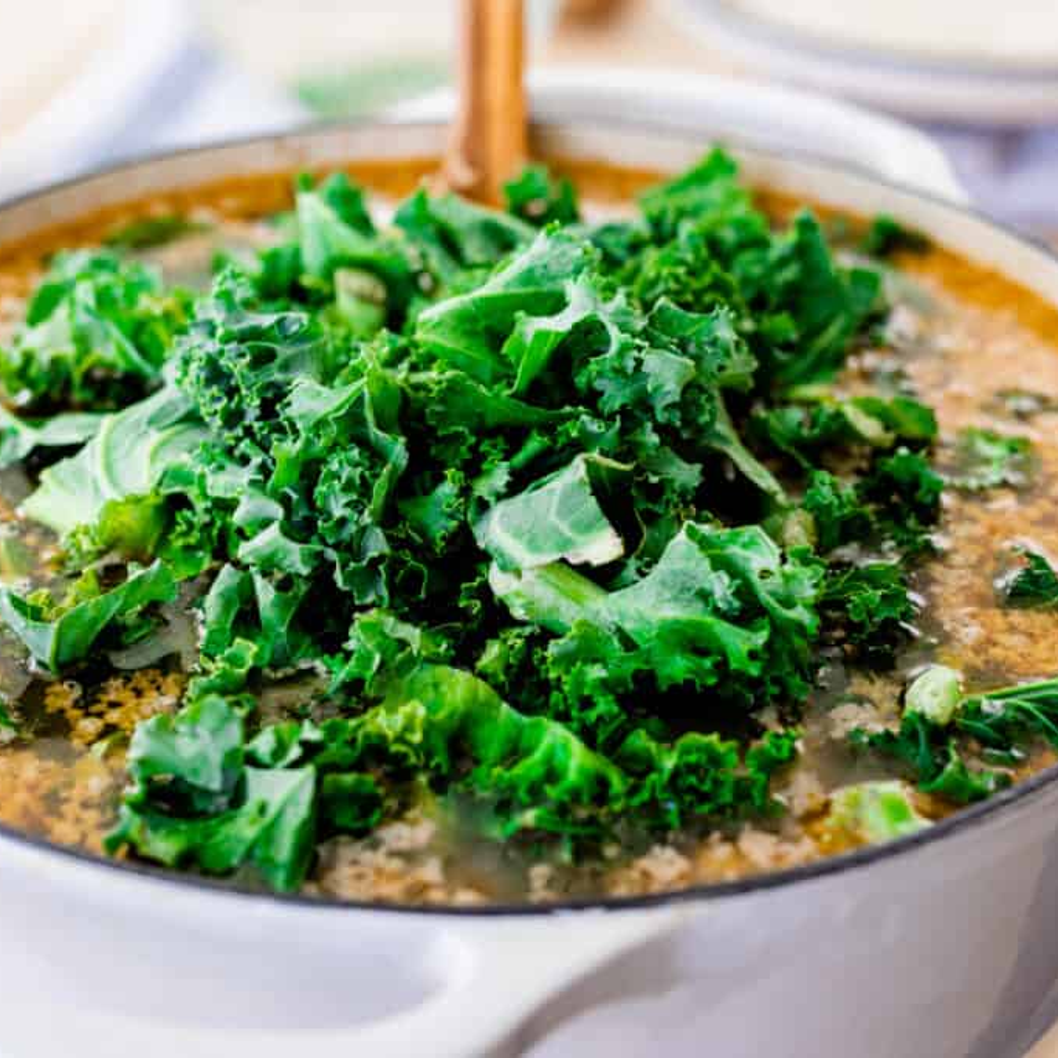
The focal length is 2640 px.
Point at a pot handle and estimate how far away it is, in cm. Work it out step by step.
Position in the image: (733, 120)
Opposite edges: (395, 110), (942, 152)
Span in pixels = √((942 - 395)² + (152 - 110)²) = 549 px
Physical span ≈ 13.5 cm
Distance from the camera = focal length · physical span / span in pixels = 2640 · 13.5 / 549 = 64.9 cm
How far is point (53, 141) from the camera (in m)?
0.744
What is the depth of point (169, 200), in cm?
61.2
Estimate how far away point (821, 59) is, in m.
0.725
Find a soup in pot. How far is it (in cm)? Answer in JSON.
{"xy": [476, 539], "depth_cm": 43.9}
